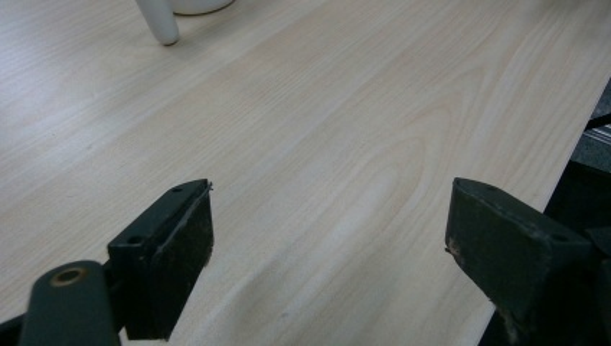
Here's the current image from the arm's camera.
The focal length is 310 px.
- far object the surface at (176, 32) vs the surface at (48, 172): surface at (176, 32)
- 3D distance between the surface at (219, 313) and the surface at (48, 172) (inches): 5
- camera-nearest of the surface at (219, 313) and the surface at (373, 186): surface at (219, 313)
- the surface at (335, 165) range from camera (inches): 6
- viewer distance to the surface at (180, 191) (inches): 3
